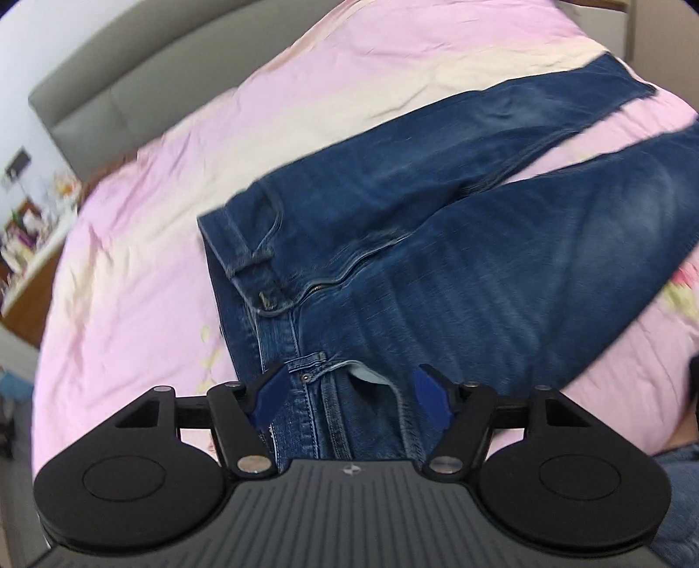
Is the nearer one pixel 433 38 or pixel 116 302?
pixel 116 302

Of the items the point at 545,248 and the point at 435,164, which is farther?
the point at 435,164

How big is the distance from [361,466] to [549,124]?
1.801 ft

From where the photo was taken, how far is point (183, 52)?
2.324 feet

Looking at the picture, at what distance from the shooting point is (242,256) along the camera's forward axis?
0.359 metres

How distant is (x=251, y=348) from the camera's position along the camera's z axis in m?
0.302

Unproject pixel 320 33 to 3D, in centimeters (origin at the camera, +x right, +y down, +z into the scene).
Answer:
(-9.2, -75.5, 72.2)

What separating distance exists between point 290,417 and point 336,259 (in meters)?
0.166

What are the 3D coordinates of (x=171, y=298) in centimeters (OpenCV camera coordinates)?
(-23.5, 0.7, 37.8)

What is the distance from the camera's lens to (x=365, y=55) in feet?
2.045

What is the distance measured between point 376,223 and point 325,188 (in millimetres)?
104

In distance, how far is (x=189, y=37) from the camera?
0.691m

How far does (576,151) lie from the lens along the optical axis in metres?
0.355

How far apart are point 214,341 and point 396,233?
0.225 m

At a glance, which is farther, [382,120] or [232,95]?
[232,95]

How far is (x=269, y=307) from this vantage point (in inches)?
12.45

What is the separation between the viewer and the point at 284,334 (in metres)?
0.295
